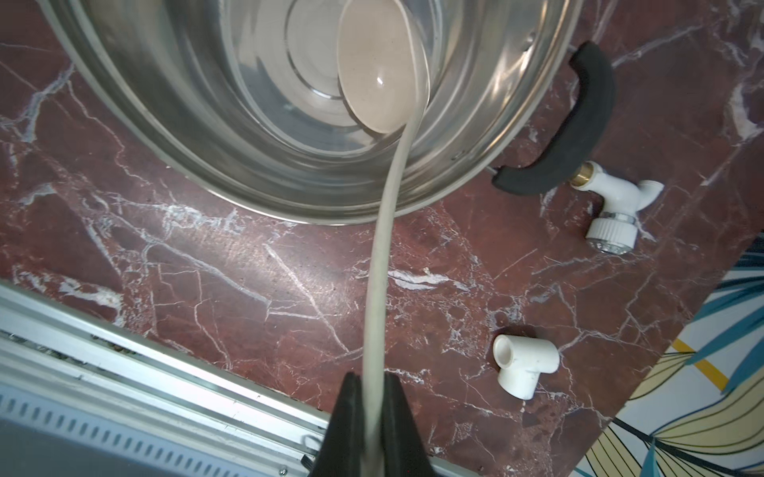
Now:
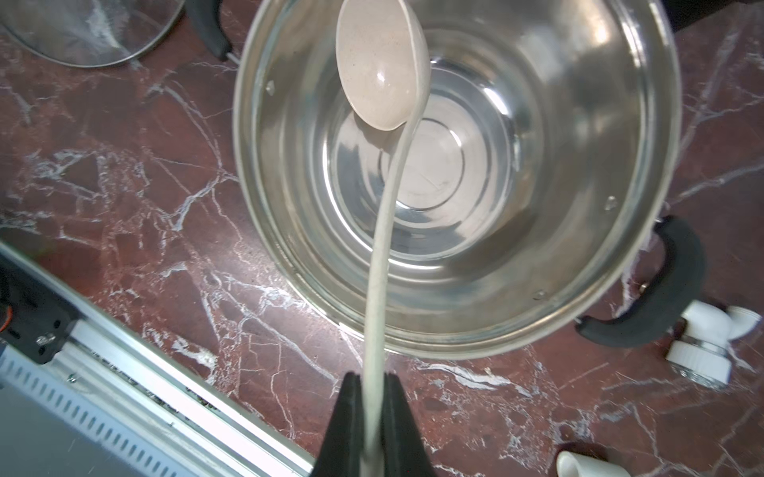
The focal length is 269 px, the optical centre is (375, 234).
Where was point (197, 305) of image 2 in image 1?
[82, 236]
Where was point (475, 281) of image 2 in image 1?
hidden
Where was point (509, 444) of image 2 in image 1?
[450, 338]
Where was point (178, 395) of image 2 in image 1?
[82, 344]
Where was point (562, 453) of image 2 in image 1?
[498, 337]
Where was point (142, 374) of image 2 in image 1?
[28, 328]
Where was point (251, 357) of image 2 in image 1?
[165, 290]
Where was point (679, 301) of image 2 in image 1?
[591, 132]
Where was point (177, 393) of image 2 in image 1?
[80, 343]
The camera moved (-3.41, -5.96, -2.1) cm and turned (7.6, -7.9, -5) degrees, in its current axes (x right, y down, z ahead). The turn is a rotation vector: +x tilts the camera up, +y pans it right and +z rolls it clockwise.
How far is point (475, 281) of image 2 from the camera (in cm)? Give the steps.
In image 1: hidden, so can't triangulate
Depth by eye: about 23.2 cm
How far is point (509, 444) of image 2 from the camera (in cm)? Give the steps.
In image 1: (450, 338)
Lens distortion: small, but non-square pixels can throw off triangulation
Depth by eye: about 30.4 cm
